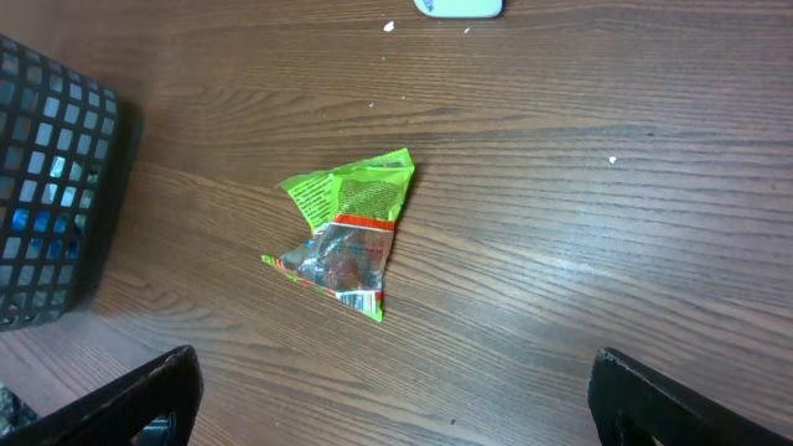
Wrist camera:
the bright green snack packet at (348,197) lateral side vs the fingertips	left
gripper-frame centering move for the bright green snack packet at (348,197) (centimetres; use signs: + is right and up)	-4.3, -6.4
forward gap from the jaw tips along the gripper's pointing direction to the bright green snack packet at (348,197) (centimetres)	27.7
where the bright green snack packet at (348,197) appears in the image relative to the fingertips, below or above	above
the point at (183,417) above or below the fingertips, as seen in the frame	below
